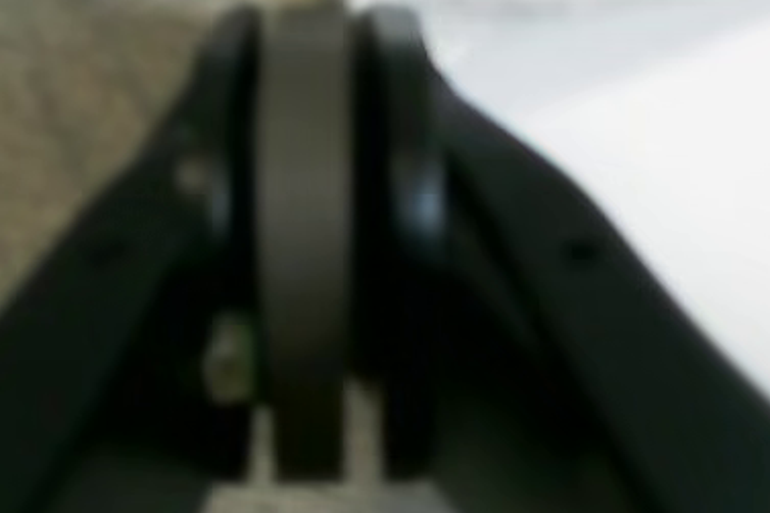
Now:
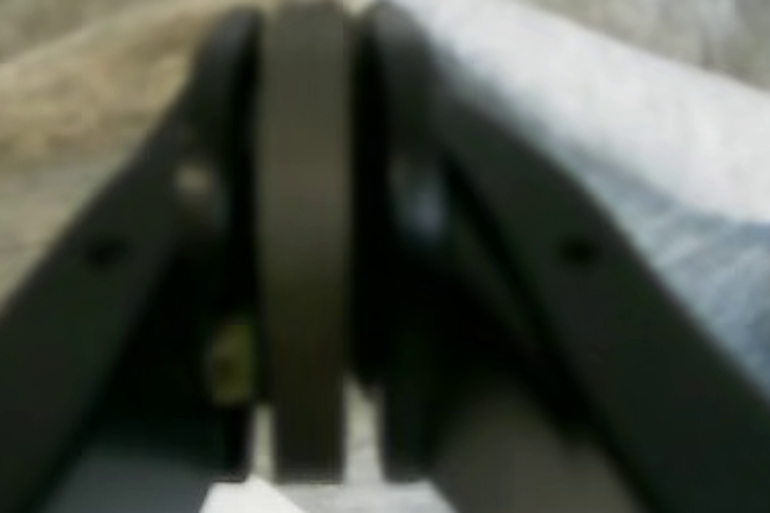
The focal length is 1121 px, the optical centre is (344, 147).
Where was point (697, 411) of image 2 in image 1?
on the gripper
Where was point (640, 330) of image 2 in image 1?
on the gripper
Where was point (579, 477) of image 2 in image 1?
on the gripper
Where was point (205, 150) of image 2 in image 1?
on the gripper
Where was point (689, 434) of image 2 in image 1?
on the gripper
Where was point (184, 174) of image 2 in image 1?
on the gripper
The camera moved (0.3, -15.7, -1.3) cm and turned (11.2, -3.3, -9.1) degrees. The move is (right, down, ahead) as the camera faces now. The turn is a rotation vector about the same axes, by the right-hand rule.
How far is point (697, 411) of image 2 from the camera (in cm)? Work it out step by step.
Match in image 1: it moves with the camera, so can't triangulate
Estimated depth ≈ 6.9 cm
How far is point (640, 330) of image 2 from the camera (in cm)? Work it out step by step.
Match in image 1: it moves with the camera, so can't triangulate
Estimated depth ≈ 7.5 cm
